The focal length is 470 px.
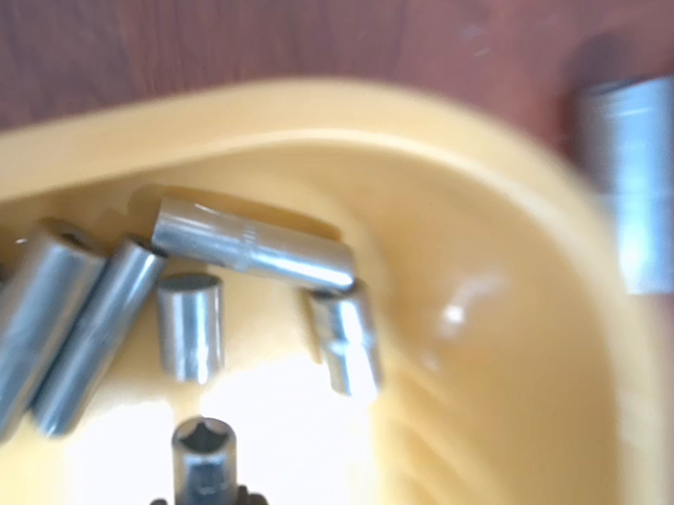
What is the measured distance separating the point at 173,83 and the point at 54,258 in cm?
4.8

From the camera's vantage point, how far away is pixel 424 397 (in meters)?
0.137

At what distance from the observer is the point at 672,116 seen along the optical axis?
150 mm

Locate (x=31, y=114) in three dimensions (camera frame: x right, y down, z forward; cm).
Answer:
(-7.1, -3.0, 9.6)

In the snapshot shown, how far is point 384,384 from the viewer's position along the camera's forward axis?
0.139m

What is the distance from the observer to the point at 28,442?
0.110 metres

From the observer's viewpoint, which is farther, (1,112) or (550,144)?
(550,144)

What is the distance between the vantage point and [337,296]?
0.124m

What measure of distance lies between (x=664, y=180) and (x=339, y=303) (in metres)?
0.085

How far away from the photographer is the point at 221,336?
114 mm

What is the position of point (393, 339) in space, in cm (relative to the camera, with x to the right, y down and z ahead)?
(1.3, 2.2, 13.6)

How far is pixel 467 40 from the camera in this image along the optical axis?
5.11 inches

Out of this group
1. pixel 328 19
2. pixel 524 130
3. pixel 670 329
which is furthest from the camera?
pixel 670 329

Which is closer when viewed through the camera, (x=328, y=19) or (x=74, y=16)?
(x=74, y=16)

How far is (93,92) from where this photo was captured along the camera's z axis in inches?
3.95

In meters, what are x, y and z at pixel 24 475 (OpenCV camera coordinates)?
(-0.083, 0.057, 0.112)

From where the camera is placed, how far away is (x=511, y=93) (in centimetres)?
13.7

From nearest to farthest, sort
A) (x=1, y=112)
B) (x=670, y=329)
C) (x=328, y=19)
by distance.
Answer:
(x=1, y=112), (x=328, y=19), (x=670, y=329)

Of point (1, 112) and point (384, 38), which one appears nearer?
point (1, 112)

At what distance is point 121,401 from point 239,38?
0.302 feet

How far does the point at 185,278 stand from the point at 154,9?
60 mm

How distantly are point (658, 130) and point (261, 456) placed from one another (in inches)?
4.94
